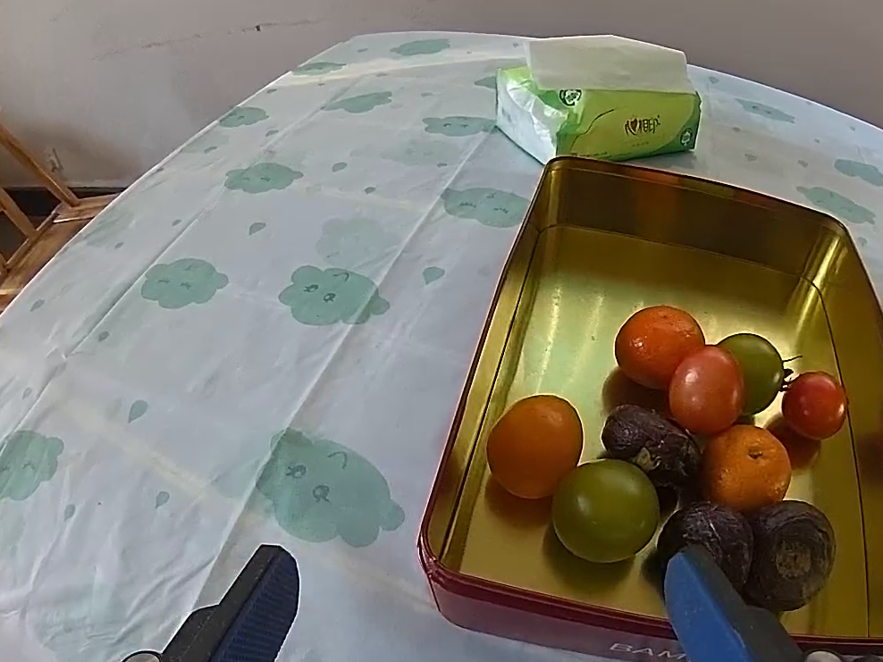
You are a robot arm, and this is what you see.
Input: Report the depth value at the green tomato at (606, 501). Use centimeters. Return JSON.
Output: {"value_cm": 17.9}
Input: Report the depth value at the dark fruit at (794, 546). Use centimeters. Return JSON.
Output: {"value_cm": 16.9}
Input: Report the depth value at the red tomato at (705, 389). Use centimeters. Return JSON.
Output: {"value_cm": 19.6}
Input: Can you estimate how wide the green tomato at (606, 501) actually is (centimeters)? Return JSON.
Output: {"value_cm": 3.7}
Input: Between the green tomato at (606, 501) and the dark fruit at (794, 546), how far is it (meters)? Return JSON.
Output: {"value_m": 0.073}
